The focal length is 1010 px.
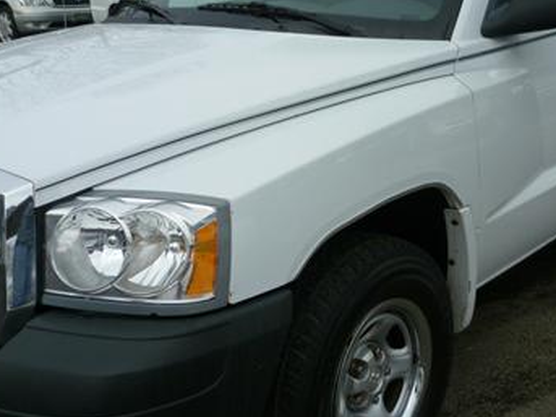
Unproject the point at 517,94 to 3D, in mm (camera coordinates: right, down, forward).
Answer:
(827, -391, 3474)

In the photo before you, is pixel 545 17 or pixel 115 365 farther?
pixel 545 17

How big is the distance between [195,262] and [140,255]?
0.13 metres

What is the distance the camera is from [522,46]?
355 cm

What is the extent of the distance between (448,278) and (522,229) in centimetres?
44

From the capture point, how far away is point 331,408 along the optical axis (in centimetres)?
275

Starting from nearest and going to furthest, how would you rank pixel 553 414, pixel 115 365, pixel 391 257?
pixel 115 365
pixel 391 257
pixel 553 414

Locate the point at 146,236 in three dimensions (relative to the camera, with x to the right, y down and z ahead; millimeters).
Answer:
(-308, 65, 2379)

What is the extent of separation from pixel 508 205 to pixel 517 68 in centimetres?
47

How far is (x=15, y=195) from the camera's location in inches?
92.5

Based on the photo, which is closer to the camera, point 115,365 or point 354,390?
point 115,365

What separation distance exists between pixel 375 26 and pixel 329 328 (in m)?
1.24

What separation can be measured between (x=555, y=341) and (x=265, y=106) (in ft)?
6.71

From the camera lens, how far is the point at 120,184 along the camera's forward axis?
2.43 metres

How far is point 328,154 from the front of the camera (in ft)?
8.68

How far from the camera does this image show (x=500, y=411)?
11.8ft

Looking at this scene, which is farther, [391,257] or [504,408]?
[504,408]

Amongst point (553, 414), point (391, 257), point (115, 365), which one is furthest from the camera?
point (553, 414)

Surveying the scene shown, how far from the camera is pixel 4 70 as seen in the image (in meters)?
3.23

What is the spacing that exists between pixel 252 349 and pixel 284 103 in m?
0.71

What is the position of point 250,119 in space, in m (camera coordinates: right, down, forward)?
(-0.07, -0.24, 2.67)

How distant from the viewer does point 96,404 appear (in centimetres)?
226

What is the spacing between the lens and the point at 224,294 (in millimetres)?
2386
